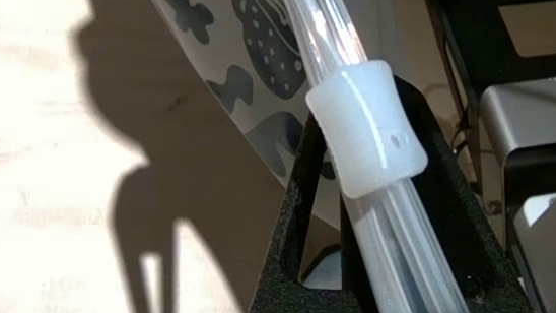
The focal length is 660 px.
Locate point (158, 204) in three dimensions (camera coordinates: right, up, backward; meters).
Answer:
(-0.043, -0.017, -0.242)

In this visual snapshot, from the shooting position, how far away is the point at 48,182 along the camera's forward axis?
0.243 metres

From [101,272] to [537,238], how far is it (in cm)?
27.2

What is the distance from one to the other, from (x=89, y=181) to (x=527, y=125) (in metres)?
0.301

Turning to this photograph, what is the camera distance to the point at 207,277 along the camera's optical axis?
0.755 ft

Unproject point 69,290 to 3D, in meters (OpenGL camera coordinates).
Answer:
(-0.068, -0.044, -0.224)

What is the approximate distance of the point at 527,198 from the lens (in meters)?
0.427

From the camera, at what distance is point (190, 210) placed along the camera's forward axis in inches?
9.52

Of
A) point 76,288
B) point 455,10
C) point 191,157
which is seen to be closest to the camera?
point 76,288

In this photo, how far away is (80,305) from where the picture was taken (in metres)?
0.222

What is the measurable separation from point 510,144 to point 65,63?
0.938ft

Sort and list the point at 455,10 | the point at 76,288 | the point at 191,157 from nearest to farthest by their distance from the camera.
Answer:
the point at 76,288
the point at 191,157
the point at 455,10

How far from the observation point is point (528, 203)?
409mm

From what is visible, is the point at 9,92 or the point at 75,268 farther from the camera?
the point at 9,92

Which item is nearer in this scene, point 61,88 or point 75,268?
point 75,268

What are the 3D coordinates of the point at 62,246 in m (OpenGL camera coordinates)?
(-0.073, -0.030, -0.231)

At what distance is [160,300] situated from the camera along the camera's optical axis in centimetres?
22.5

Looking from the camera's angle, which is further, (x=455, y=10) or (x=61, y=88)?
(x=455, y=10)

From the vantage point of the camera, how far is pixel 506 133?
0.428 meters

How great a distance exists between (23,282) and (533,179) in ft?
1.059

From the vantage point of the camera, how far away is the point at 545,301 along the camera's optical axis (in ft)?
1.288
